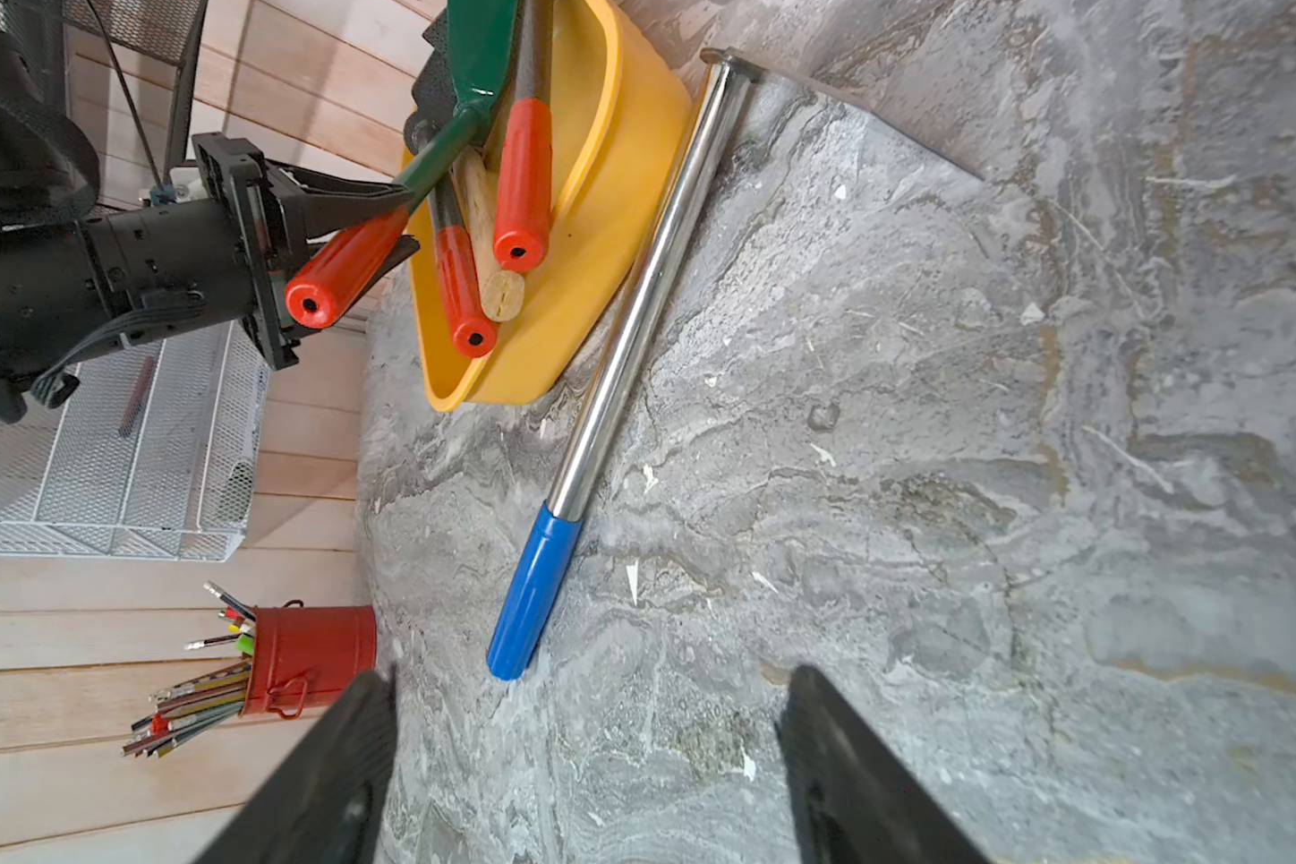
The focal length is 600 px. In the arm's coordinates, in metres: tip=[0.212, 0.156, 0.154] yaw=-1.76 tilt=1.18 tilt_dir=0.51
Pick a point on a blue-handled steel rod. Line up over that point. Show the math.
Blue-handled steel rod: pixel (632, 317)
Where the gripper would land: (1034, 652)
Error right in the image ≈ -0.153 m
Error up in the image ≈ 0.143 m
Image right, in the arm's axes = (cos(yaw), sin(yaw)) = (cos(-1.76), sin(-1.76)) = (-0.188, -0.982)
Image up, in the arm's axes = (-sin(yaw), cos(yaw)) = (0.982, -0.188)
Move = error right × image right + error up × image up = -0.153 × (-0.188, -0.982) + 0.143 × (0.982, -0.188) = (0.169, 0.123) m
Target = tip + move = (0.212, 0.156) + (0.169, 0.123) = (0.381, 0.279) m
Length of the move = √(0.169² + 0.123²) = 0.209 m
Lined up to begin with (within 0.02 m)? 0.209 ≥ 0.02, so no
